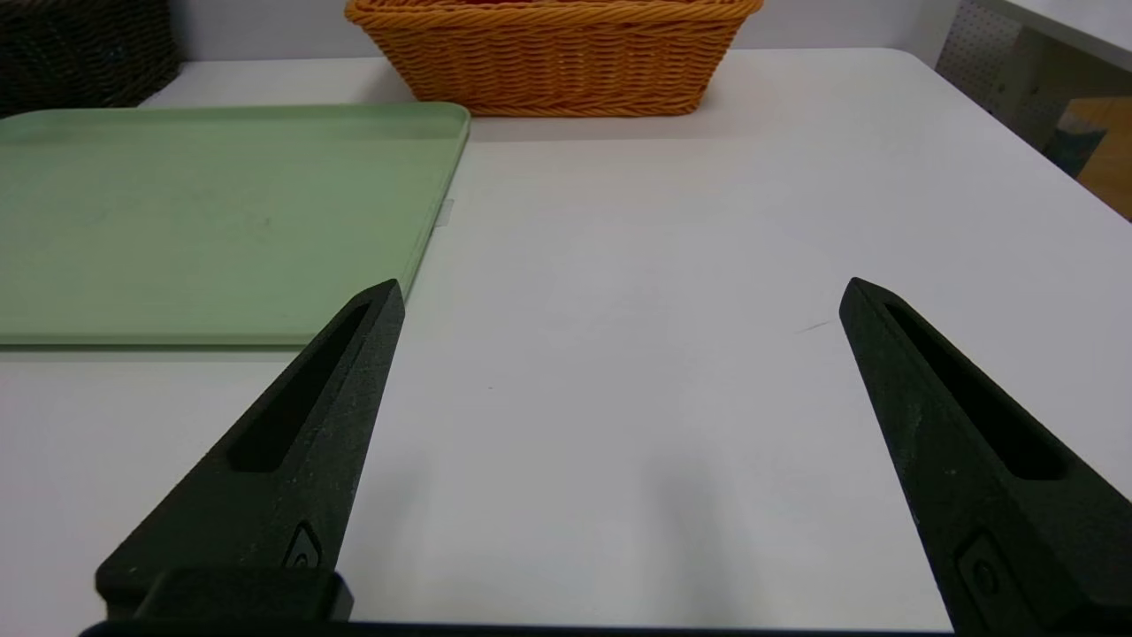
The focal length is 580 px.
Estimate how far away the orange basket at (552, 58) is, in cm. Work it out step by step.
Real size ≈ 24.1 cm
Opposite edges: (388, 58), (721, 58)
Size in pixels = 721 - 388 = 333 px
Distance = focal length × real size / size in pixels = 580 × 24.1 / 333 = 42.0 cm
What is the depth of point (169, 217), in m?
0.356
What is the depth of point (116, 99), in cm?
48.3
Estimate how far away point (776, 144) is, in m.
0.410
